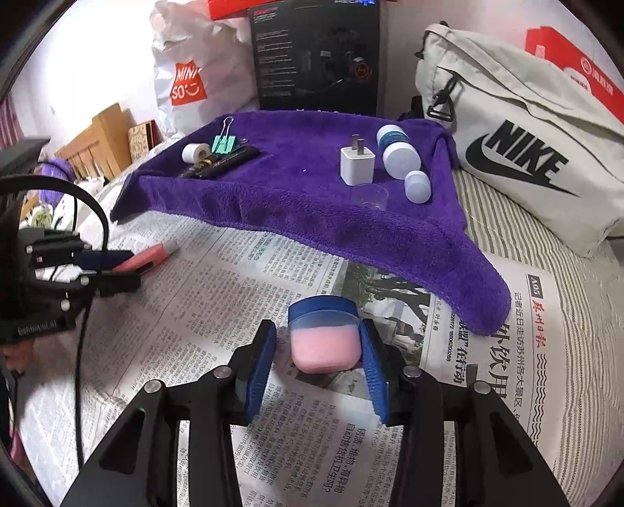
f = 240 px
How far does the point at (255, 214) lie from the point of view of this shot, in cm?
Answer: 16.1
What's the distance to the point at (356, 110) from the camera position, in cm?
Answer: 31.5
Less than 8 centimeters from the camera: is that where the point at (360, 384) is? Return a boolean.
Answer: false
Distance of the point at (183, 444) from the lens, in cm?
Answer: 8.1
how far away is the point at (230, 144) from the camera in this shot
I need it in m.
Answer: 0.267
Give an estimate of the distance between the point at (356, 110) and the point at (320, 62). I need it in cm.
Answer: 9.9
